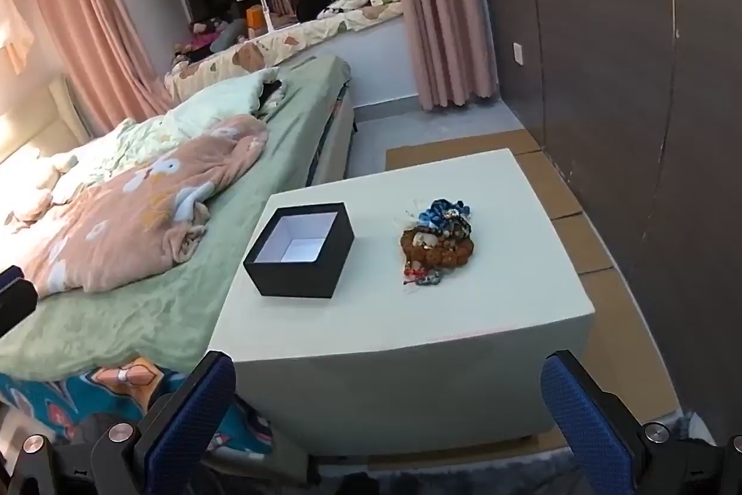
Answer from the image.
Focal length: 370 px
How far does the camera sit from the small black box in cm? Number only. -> 40.2
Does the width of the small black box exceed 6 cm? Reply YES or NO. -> YES
